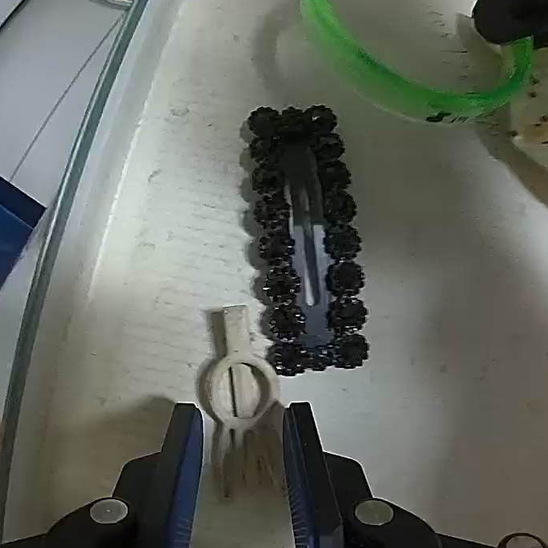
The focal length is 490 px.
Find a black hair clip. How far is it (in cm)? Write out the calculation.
Pixel: (306, 209)
Endpoints: (258, 243), (356, 233)
Apparent span = √((356 - 258)² + (243 - 233)²) = 99 px
Actual span ≈ 2.9 cm
Distance from the camera = focal length × actual span / apparent span = 490 × 2.9 / 99 = 14.4 cm
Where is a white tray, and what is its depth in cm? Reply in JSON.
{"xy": [527, 386], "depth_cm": 14.1}
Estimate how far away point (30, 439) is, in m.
0.115
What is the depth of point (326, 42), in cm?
12.4
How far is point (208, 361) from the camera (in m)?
0.139
